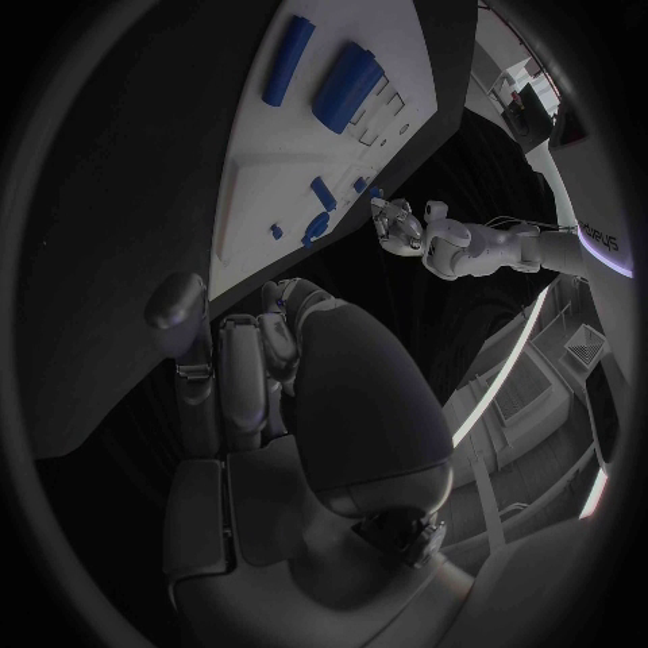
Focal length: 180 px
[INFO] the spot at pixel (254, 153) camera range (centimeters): 12
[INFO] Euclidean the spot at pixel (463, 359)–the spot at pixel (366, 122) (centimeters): 137
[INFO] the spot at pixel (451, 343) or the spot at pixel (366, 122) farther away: spot at pixel (451, 343)
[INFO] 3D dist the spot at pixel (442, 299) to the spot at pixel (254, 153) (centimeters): 109
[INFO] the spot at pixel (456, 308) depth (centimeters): 92
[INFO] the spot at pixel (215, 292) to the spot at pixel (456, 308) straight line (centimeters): 120
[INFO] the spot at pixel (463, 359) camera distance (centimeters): 104
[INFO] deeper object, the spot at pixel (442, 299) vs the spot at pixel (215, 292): spot at pixel (442, 299)
